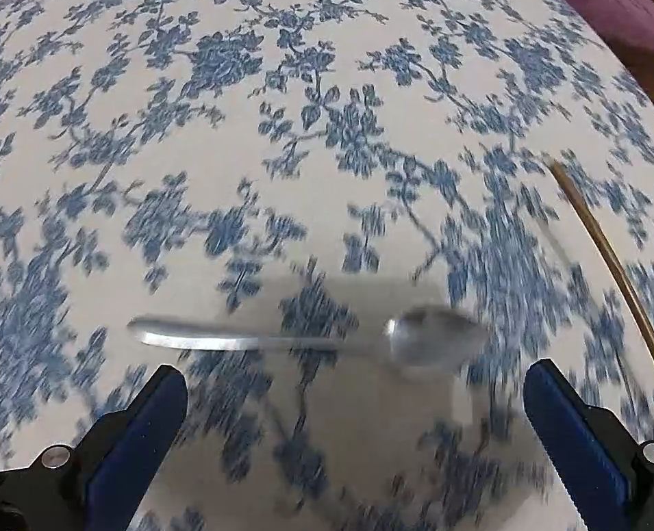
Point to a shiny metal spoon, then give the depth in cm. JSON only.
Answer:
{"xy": [266, 343], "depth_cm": 16.6}

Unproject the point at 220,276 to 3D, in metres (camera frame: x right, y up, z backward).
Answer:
(-0.046, -0.005, -0.176)

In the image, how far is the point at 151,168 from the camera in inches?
7.80

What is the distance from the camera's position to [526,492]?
14.3 cm

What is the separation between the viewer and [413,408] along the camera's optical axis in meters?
0.158

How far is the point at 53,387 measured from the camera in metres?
0.148

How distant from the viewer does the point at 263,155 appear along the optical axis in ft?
0.676

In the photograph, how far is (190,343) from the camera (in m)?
0.163

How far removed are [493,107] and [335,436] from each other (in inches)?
8.41

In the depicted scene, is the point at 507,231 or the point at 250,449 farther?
the point at 507,231

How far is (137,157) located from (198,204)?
4.9 centimetres

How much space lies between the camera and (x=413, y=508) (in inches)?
5.53

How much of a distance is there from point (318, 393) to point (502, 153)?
16.6cm

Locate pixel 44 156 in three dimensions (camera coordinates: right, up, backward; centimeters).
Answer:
(-16.5, 6.0, -19.7)

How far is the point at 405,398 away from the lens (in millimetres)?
160

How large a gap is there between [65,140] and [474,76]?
0.864 feet

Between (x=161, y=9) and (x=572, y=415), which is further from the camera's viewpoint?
(x=161, y=9)
